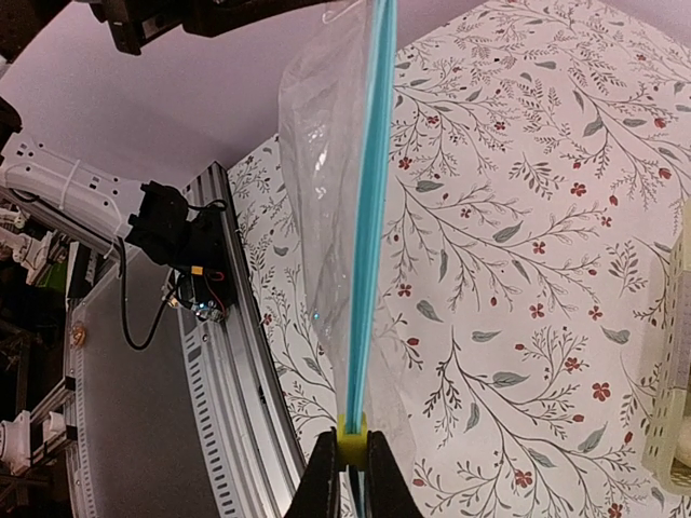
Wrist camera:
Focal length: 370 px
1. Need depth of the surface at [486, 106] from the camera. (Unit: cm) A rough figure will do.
42 cm
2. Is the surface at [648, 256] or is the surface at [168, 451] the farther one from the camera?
the surface at [168, 451]
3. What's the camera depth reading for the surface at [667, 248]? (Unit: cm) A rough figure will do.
25 cm
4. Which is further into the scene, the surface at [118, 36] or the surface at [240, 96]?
the surface at [240, 96]
